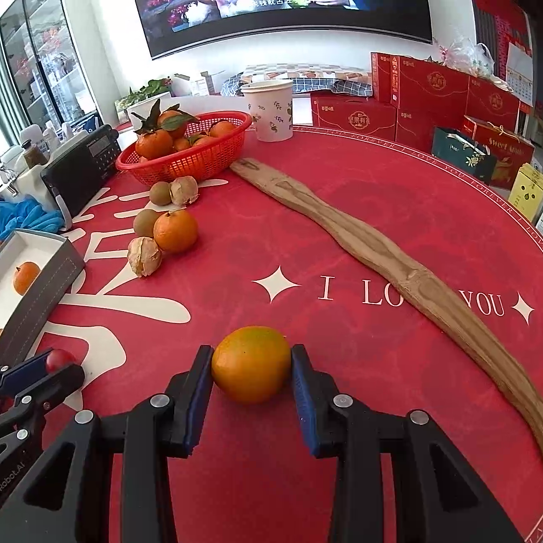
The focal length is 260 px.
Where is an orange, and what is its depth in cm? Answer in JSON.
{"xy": [252, 364], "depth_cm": 10.1}
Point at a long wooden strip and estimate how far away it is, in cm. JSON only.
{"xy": [396, 276], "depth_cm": 13.9}
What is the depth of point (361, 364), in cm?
12.0
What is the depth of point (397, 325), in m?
0.129
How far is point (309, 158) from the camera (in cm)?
26.5
